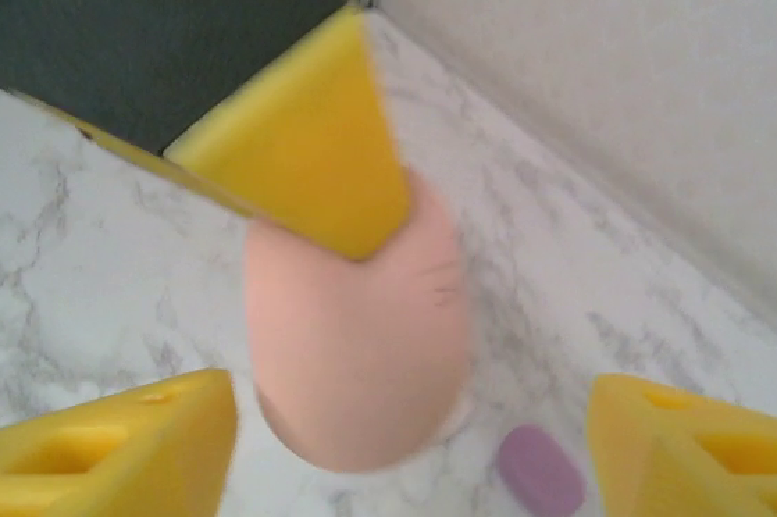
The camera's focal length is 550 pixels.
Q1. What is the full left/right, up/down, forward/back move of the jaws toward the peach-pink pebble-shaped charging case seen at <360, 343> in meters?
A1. left 0.009 m, up 0.006 m, forward 0.006 m

